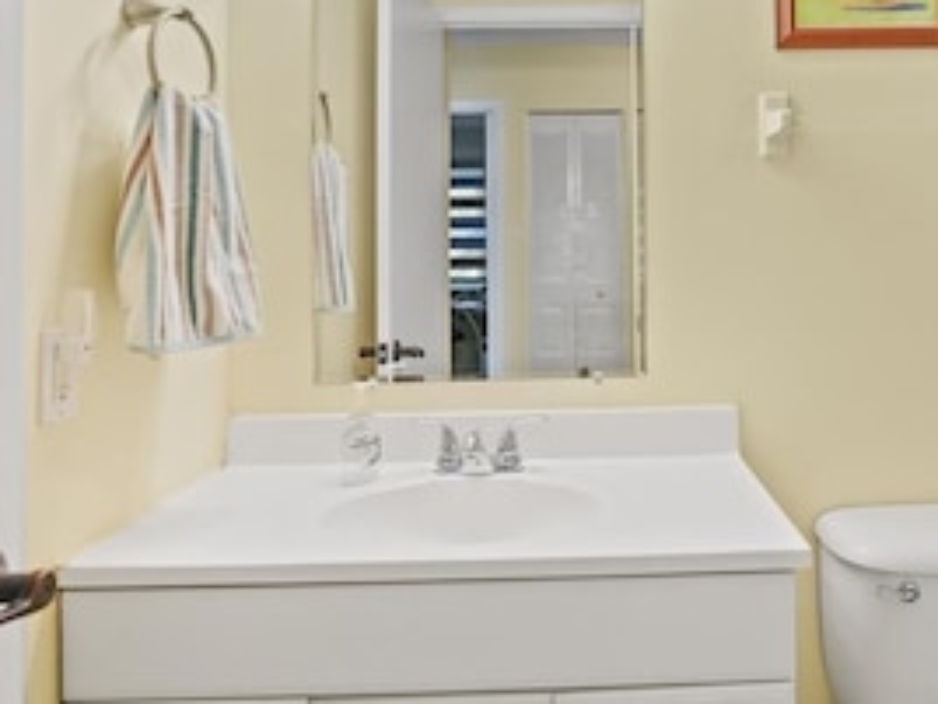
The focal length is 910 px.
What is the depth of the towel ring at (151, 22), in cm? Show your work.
Edges: (123, 0), (216, 94)
True size ≈ 18.6 cm
Size in pixels = √((216 − 123)² + (94 − 0)²) = 132 px
Distance from the camera = focal length × true size ÷ size in pixels = 910 × 18.6 ÷ 132 = 128.2 cm
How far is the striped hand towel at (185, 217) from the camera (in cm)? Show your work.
Edges: (160, 81), (198, 348)
True size ≈ 36.5 cm
Size in pixels = √((198 − 160)² + (348 − 81)²) = 270 px
Distance from the camera = focal length × true size ÷ size in pixels = 910 × 36.5 ÷ 270 = 123.0 cm
